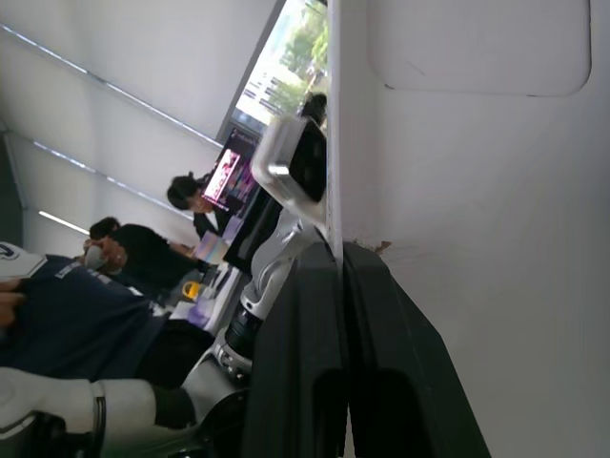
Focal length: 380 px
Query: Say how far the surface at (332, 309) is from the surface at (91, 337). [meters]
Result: Close to 1.022 m.
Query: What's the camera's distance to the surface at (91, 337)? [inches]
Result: I'd estimate 35.9 in.
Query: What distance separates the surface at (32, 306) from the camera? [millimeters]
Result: Estimated at 891 mm.
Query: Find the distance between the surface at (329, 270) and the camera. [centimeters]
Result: The surface at (329, 270) sits about 7.8 cm away.
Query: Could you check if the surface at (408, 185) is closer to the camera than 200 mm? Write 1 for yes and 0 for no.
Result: 1
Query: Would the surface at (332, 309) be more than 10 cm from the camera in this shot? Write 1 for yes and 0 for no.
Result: 0
